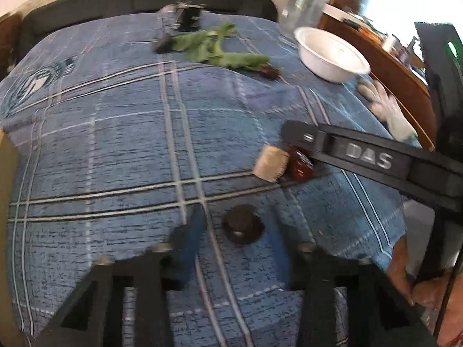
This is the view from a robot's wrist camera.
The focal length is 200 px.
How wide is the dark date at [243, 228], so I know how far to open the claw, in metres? ~0.024 m
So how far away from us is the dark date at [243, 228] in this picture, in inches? ~4.4 in
